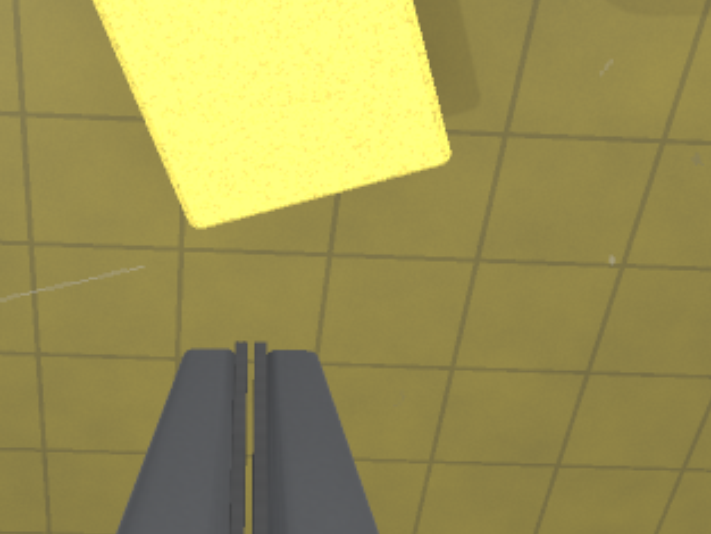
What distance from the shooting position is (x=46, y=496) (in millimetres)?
349

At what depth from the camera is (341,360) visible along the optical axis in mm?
324

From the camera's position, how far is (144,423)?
333 mm

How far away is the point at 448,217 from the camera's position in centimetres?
29.5

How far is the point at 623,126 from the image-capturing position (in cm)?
28.3

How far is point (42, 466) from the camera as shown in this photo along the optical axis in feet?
1.117

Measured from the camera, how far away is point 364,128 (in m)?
0.243

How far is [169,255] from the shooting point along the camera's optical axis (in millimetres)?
295

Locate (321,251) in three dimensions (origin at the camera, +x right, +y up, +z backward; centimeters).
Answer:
(-0.9, 0.4, -29.8)

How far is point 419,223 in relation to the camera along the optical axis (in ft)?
0.971
